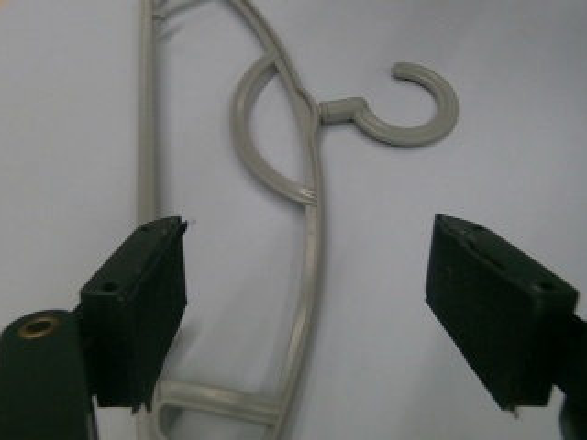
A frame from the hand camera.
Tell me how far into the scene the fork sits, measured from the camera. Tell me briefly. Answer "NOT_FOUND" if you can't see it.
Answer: NOT_FOUND
Is a hook visible? Answer yes or no.
Answer: Yes.
